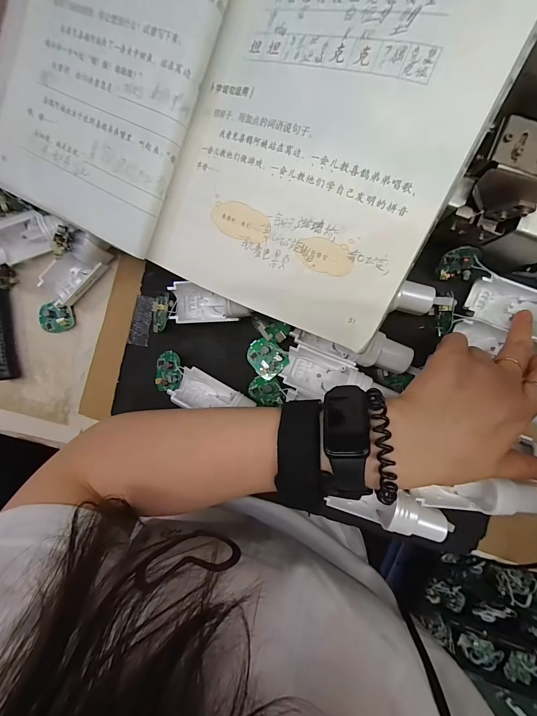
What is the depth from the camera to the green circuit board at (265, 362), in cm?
28.2
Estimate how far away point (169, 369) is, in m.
0.286
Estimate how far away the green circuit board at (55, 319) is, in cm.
31.1
